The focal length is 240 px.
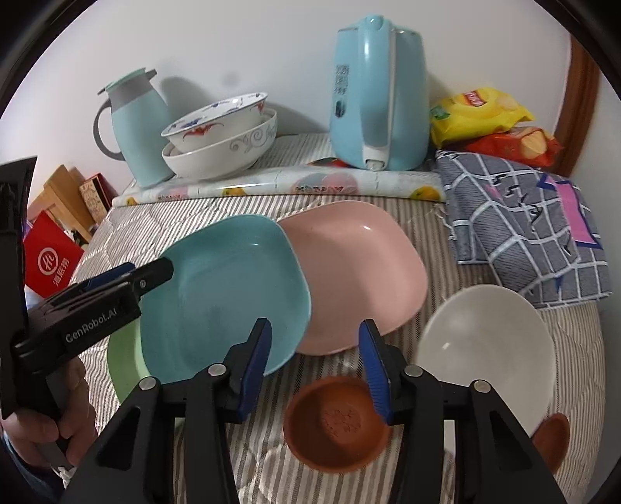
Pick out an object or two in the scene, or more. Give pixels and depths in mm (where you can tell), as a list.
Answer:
- small brown dish (552,434)
- brown bowl (333,423): 151 mm
- checked cloth (524,216)
- blue plate (233,287): 197 mm
- white bowl (485,349): 164 mm

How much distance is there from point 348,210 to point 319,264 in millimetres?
63

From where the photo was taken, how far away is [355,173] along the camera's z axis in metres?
0.265

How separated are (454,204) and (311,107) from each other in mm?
309

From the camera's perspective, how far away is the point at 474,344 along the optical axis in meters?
0.165

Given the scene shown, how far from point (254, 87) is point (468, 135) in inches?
14.55

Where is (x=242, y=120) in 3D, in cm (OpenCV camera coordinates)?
(-9.8, -19.3, 26.9)

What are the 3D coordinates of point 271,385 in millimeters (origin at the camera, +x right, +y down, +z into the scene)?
(-36, 100, 177)

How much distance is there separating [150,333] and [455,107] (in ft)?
1.516

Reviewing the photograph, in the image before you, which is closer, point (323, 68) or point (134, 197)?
point (323, 68)

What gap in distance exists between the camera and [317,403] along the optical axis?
0.151 m

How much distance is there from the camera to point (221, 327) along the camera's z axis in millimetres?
180

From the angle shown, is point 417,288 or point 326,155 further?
point 326,155

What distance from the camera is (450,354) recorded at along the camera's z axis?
16.5 cm

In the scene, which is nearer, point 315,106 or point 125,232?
point 125,232

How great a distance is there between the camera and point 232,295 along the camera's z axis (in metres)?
0.193

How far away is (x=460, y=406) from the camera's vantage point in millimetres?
61

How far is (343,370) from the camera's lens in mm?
178
